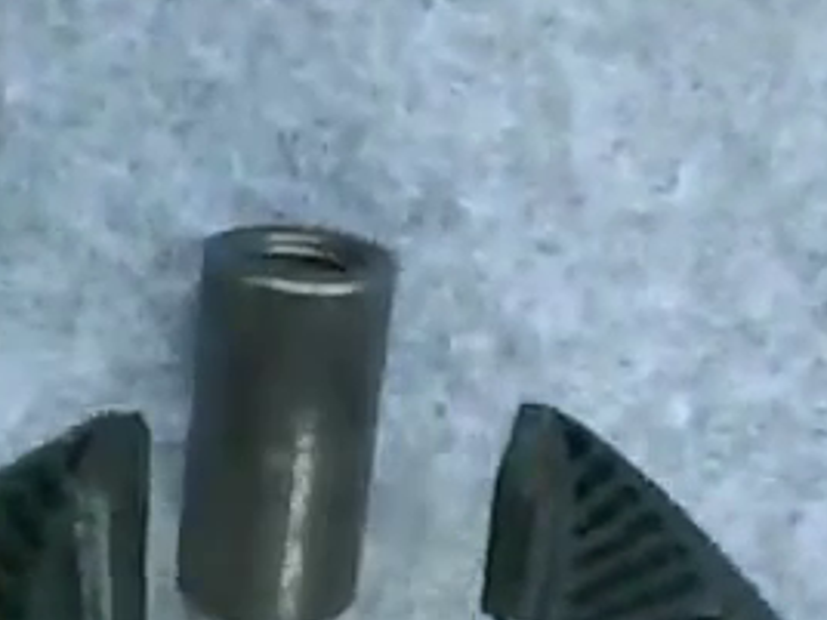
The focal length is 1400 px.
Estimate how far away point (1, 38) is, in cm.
12.8
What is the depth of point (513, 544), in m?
0.115
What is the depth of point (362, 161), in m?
0.133
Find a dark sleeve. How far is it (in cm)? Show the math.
Location: (288, 421)
Edges: (190, 416), (374, 439)
Span in pixels = √((374 − 190)² + (439 − 416)²) = 185 px
True span ≈ 1.6 cm
Depth = focal length × true span / span in pixels = 1400 × 1.6 / 185 = 12.1 cm
